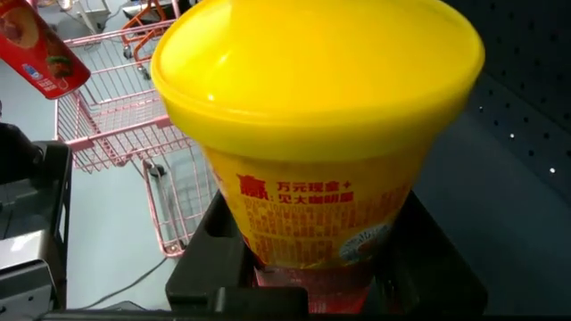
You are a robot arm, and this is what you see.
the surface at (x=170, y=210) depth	133.9 centimeters
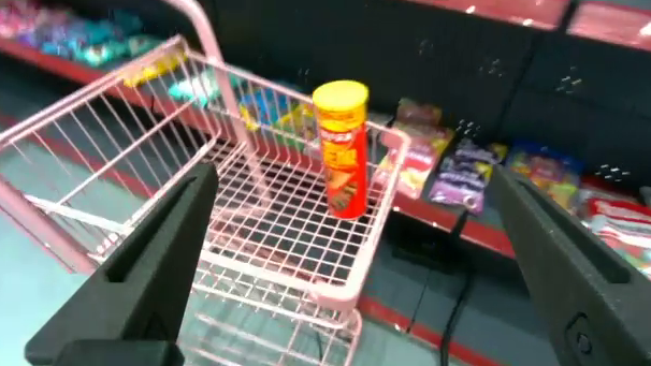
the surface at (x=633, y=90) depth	69.6 centimeters
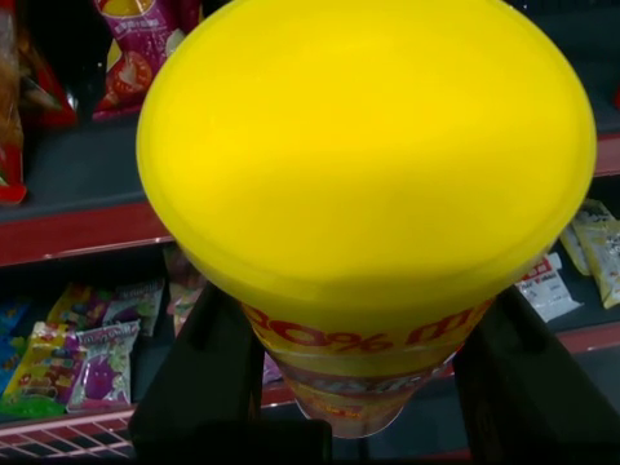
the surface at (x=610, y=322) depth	70.1 centimeters
